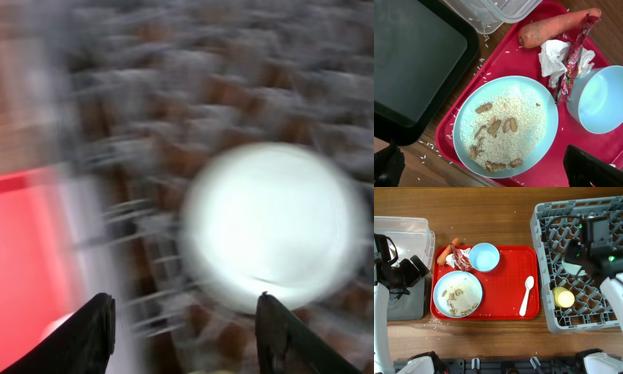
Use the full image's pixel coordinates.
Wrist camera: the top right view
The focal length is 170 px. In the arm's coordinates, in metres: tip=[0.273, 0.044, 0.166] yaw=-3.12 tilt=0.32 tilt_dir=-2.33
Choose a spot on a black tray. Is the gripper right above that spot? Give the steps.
Black tray: pixel (385, 57)
Going straight down, the gripper lands at: (457, 90)
Error right in the picture ≈ -0.096 m
Error up in the picture ≈ 0.049 m
Picture right, in the arm's axes = (cos(yaw), sin(yaw)) = (cos(-3.12), sin(-3.12)) = (-1.000, -0.022)
Picture up, in the arm's axes = (-sin(yaw), cos(yaw)) = (0.022, -1.000)
Move = error right × picture right + error up × picture up = -0.096 × (-1.000, -0.022) + 0.049 × (0.022, -1.000) = (0.097, -0.047) m
Target = tip + move = (0.273, 0.044) + (0.097, -0.047) = (0.370, -0.003) m
Length of the move = √(0.097² + (-0.047)²) = 0.108 m
Lined up (within 0.02 m)? 0.108 ≥ 0.02, so no
